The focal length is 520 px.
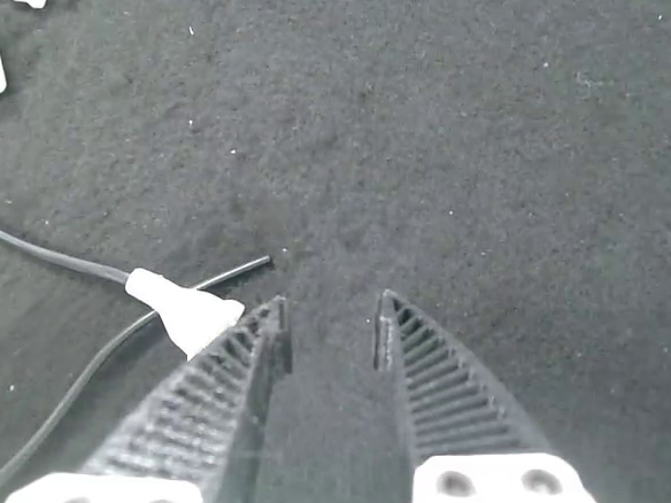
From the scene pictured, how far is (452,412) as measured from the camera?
0.093m

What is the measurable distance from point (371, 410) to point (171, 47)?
0.547ft

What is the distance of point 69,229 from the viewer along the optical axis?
19.9 cm

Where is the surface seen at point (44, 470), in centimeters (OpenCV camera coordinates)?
(-9.6, 7.2, 17.3)

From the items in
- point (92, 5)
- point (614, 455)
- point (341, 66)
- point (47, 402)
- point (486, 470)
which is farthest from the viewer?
point (92, 5)

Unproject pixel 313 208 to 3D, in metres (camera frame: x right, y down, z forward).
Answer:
(-0.008, -0.016, 0.188)

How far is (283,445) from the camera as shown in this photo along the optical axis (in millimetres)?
165

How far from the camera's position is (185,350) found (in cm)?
17.5

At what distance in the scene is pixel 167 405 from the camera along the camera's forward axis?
0.093 metres

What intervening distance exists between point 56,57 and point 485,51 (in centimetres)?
18.0

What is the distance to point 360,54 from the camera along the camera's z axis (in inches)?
8.07

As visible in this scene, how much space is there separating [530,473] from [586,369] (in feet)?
0.304

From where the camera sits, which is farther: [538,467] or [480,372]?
[480,372]

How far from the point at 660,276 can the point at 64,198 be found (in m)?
0.213

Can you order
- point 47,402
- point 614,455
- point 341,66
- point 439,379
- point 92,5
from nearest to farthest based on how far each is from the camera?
point 439,379 < point 614,455 < point 47,402 < point 341,66 < point 92,5

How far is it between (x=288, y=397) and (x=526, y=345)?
0.077 m

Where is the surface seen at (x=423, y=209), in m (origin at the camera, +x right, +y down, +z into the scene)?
(0.031, -0.015, 0.182)

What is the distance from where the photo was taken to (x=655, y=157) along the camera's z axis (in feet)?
0.576

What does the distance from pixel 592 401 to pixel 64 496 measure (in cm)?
14.1

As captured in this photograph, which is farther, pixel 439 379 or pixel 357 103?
pixel 357 103

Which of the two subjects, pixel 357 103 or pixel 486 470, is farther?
pixel 357 103

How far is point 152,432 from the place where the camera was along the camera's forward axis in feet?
0.289

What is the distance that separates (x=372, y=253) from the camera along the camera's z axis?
0.589ft
